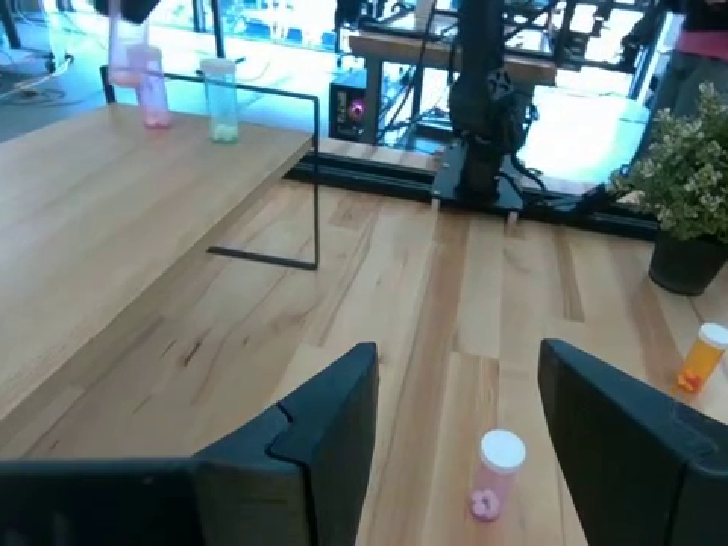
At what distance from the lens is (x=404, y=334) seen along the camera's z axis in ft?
1.49

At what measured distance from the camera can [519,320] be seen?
1.576ft

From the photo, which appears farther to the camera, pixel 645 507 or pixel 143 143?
pixel 143 143

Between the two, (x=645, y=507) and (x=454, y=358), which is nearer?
(x=645, y=507)

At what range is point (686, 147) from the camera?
0.45m

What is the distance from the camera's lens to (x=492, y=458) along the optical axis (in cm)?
27.5

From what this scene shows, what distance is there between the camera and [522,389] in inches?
15.87

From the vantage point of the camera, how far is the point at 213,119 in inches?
16.32

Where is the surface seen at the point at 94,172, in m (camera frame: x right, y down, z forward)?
(-0.184, -0.069, 0.356)

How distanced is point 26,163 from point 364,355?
36.1 centimetres

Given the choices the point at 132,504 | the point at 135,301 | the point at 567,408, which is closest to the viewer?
the point at 132,504

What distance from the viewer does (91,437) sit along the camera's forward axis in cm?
35.0

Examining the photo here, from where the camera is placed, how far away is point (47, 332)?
22.0 centimetres

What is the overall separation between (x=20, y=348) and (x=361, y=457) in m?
0.19

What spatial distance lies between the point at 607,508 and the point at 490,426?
314 mm

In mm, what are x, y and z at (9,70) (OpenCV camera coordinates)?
(-2432, -1400, 3642)

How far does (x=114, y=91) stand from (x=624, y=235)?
0.63 meters
